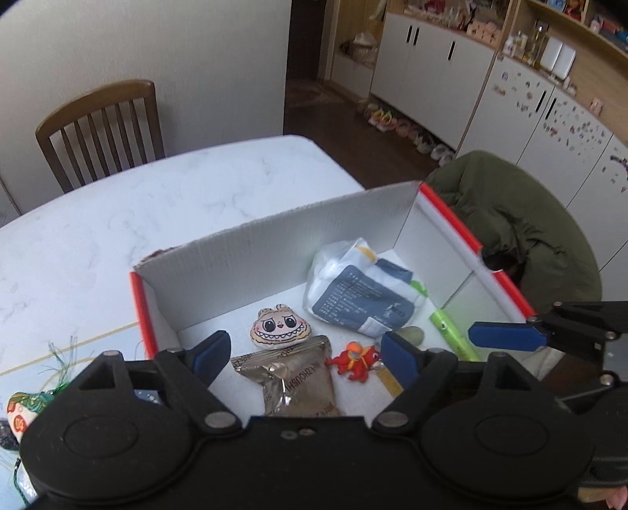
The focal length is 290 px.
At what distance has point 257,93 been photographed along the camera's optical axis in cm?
106.2

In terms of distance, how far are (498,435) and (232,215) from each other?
1.227ft

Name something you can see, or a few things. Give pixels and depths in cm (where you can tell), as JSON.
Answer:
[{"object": "wooden chair", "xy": [98, 98], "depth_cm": 64.3}, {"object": "white marble table", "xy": [156, 203], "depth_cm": 37.8}, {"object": "cartoon-face plush", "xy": [280, 327], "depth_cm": 25.0}, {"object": "pale stone", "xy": [412, 335]}, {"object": "green jacket", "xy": [523, 235], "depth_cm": 51.9}, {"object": "green tube", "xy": [453, 333], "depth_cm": 28.5}]

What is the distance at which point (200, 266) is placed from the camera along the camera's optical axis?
22.3 centimetres

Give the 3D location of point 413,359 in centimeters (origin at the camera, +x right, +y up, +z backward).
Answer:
(4.0, -3.5, -10.3)

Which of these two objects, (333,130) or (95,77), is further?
(333,130)

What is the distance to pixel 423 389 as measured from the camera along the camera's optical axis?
7.2 cm

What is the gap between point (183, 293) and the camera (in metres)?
0.235

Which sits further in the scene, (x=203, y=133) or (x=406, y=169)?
(x=406, y=169)

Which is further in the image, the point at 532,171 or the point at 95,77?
the point at 532,171

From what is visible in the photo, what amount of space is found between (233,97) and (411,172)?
1.287 metres

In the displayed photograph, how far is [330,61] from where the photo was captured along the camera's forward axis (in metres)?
2.413

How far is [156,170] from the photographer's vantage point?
0.422 metres

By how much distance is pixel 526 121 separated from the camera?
45.34 inches

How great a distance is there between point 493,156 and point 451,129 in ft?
4.766

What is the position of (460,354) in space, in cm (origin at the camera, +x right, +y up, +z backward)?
(16.4, -9.4, -27.7)

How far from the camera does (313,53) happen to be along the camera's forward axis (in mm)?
2392

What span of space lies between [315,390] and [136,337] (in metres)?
0.193
